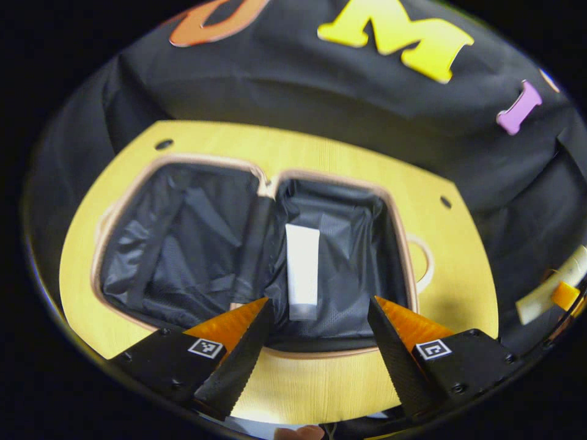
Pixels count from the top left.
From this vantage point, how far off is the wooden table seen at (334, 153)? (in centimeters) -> 47.0 centimeters
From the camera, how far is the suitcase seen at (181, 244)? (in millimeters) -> 226 millimeters
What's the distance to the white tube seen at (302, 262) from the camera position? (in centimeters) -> 27.3 centimeters
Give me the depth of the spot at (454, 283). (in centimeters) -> 30.1 centimeters
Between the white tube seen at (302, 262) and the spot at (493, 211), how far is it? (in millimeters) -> 931 millimeters
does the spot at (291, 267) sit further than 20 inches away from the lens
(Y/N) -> N
